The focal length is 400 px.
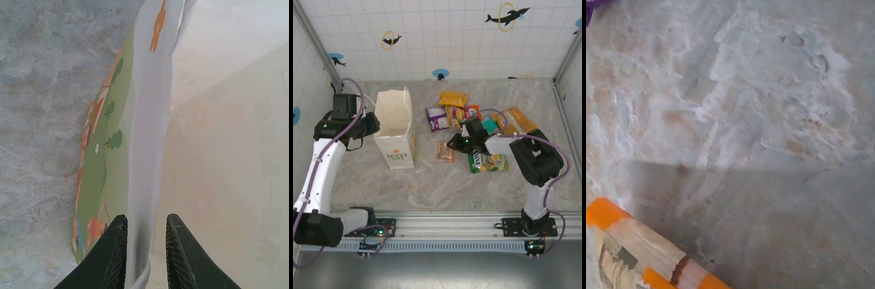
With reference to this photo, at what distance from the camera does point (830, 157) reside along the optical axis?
0.095 m

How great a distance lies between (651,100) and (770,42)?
4.7 centimetres

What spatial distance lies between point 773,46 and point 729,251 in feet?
0.187

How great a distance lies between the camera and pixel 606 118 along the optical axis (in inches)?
5.83

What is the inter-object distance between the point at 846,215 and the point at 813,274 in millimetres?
17

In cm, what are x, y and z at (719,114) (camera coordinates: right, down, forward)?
(-0.3, -0.8, 11.5)

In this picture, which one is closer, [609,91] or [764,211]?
[764,211]

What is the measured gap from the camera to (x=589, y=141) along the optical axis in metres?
0.155

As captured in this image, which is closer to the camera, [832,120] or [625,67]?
[832,120]

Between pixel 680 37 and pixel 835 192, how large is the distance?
6.8 centimetres

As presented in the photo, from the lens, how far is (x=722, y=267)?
113 mm

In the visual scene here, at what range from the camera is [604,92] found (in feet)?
0.490

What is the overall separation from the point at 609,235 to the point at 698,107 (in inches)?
1.80

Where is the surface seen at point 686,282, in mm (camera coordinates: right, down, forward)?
(-10, 30, 85)

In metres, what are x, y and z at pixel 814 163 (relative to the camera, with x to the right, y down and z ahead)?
(0.020, 0.005, 0.097)

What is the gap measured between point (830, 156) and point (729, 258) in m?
0.041

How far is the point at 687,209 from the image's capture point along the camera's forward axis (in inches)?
4.79

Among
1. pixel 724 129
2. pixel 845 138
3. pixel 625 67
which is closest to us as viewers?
pixel 845 138

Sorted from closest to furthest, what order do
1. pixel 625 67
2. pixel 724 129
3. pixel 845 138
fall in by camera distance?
pixel 845 138 < pixel 724 129 < pixel 625 67

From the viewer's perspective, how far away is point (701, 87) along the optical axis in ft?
0.392

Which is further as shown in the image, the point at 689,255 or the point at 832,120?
the point at 689,255

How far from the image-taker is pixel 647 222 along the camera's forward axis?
0.133 m

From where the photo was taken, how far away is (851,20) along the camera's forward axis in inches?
3.67
